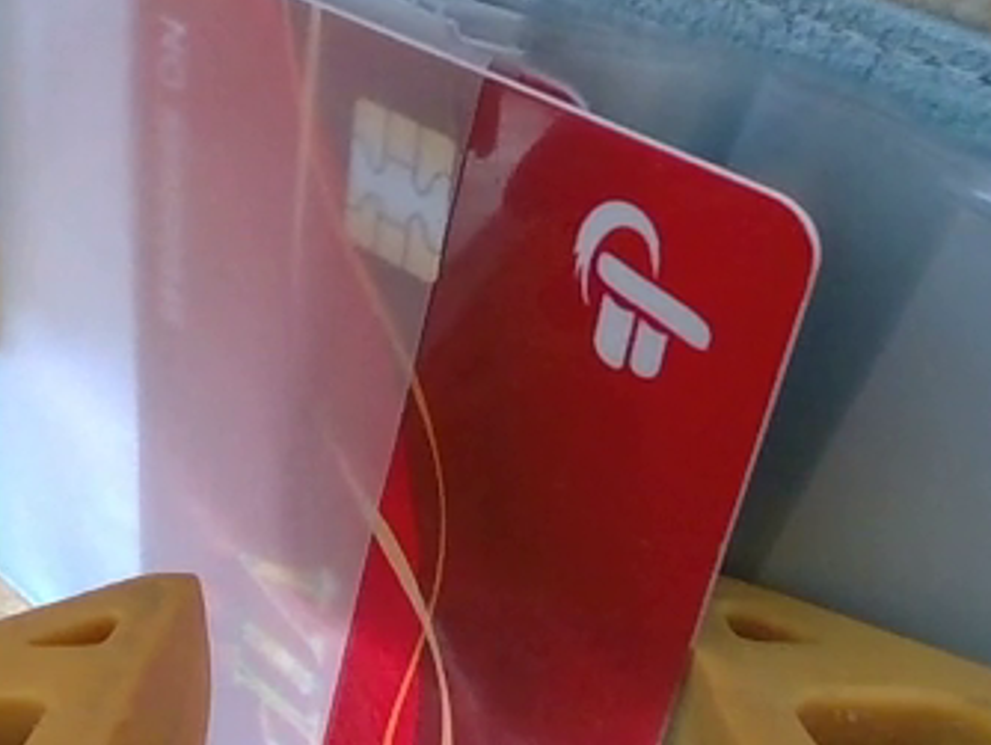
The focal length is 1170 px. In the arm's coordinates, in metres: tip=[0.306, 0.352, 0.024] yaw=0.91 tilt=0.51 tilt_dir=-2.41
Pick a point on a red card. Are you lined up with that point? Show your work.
Red card: pixel (574, 479)
Going straight down, the gripper lands at: (425, 625)
Offset right in the image ≈ 0.015 m
Offset up in the image ≈ 0.022 m
Image right, in the arm's axes = (cos(yaw), sin(yaw)) = (cos(0.91), sin(0.91)) = (0.614, 0.790)
Image up, in the arm's axes = (-sin(yaw), cos(yaw)) = (-0.790, 0.614)
Move = offset right × image right + offset up × image up = 0.015 × (0.614, 0.790) + 0.022 × (-0.790, 0.614) = (-0.008, 0.025) m
Target = tip + move = (0.306, 0.352) + (-0.008, 0.025) = (0.298, 0.377) m
Distance to move = √((-0.008)² + 0.025²) = 0.026 m
Lined up (within 0.02 m)? 0.026 ≥ 0.02, so no
